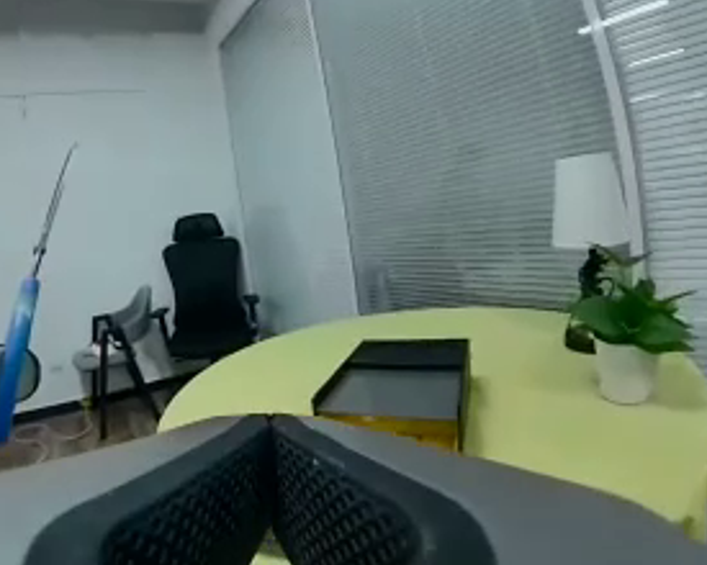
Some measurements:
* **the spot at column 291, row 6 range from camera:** 63.4 in
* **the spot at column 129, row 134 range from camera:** 85.2 in
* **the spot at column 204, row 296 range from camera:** 95.5 in
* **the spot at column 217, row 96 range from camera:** 97.8 in
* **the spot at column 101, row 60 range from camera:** 78.0 in
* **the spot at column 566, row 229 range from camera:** 29.0 in
